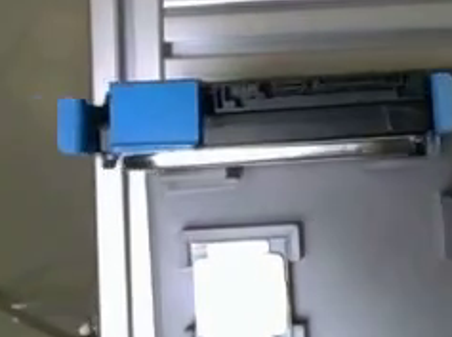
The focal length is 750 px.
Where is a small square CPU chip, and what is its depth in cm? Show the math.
Pixel: (239, 299)
Edge pixels: (195, 298), (289, 294)
Size in pixels = sqrt((289 - 195)^2 + (298 - 294)^2) = 94 px
Physical size ≈ 4.4 cm
Distance = focal length * physical size / size in pixels = 750 * 4.4 / 94 = 35.1 cm
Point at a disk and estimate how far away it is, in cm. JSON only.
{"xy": [271, 113], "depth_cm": 21.8}
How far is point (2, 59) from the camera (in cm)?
125.2
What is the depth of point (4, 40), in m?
1.254
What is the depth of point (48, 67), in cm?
124.5
